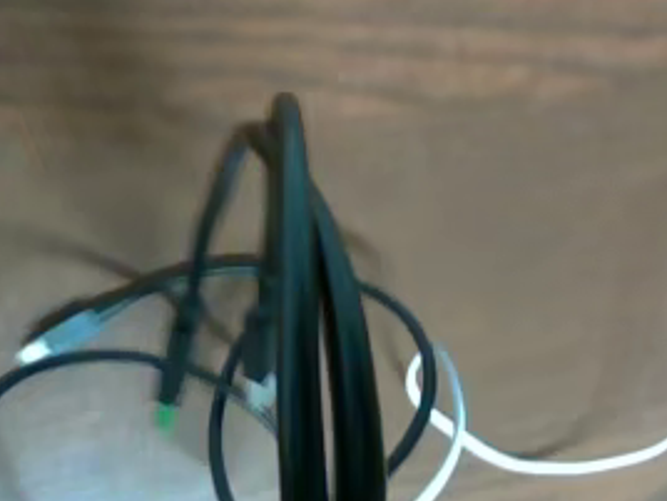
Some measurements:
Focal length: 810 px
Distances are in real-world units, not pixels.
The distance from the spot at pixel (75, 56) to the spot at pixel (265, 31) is 2.9 inches.
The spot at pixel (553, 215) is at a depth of 14.4 inches.
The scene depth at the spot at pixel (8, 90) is 11.6 inches.
